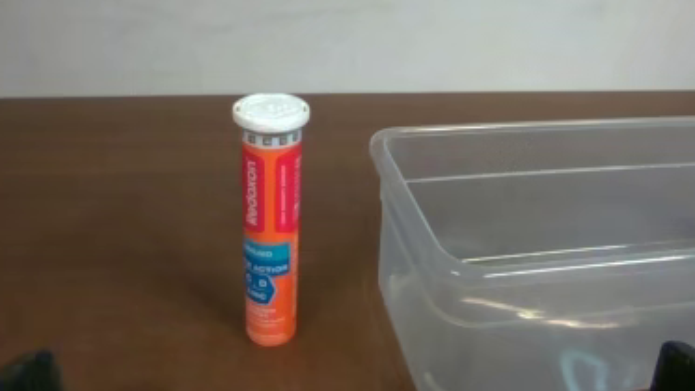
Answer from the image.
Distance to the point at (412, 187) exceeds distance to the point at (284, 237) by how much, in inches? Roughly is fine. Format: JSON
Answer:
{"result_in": 2}
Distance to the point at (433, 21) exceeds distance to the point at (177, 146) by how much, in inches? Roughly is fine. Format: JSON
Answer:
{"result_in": 4}
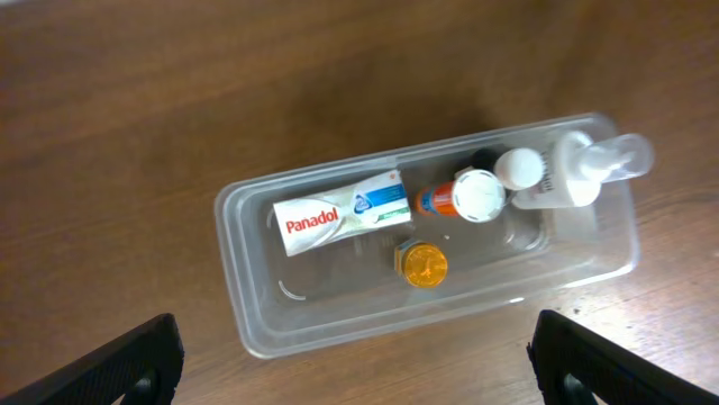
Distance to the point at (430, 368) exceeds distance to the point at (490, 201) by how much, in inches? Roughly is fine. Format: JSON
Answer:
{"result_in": 4}
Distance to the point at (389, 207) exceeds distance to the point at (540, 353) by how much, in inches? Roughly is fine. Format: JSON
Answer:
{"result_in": 10}
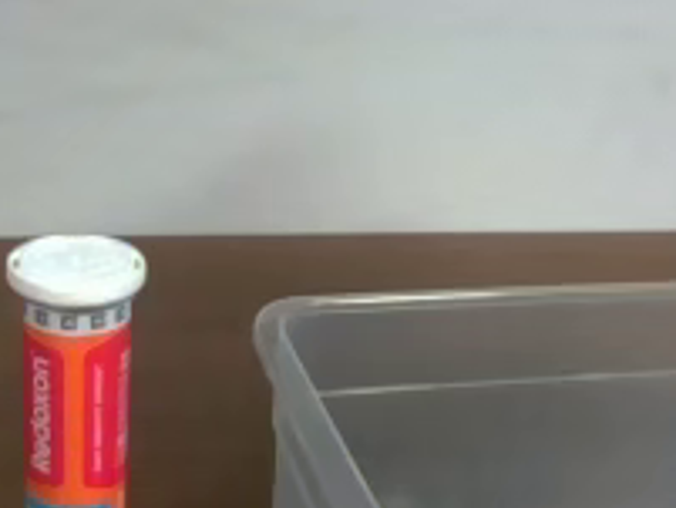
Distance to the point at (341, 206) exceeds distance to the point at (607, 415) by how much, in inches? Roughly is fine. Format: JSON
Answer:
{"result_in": 11}
